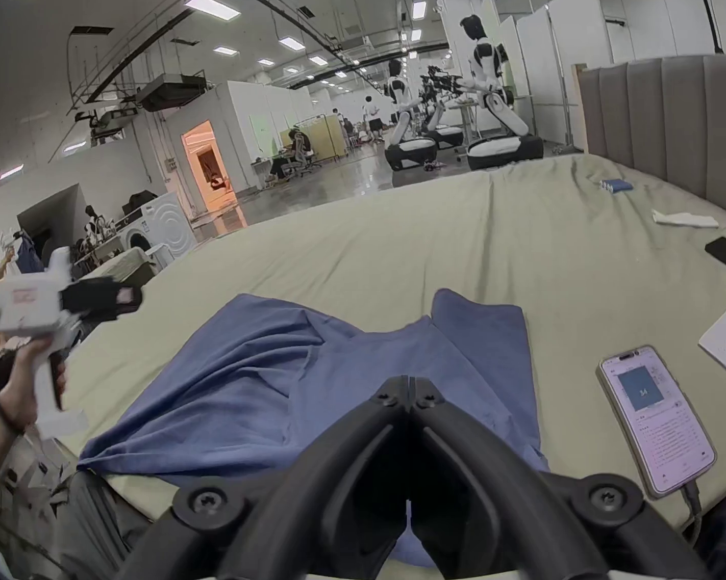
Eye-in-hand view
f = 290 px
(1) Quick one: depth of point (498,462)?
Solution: approx. 66 mm
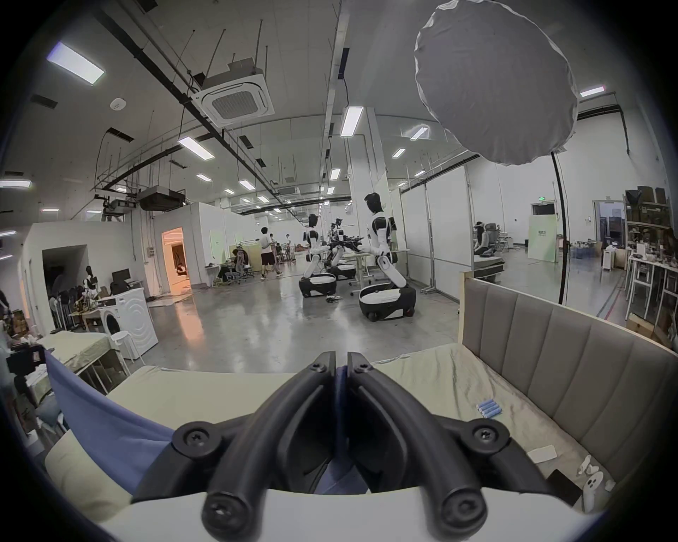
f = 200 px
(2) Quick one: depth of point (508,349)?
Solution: approx. 539 mm
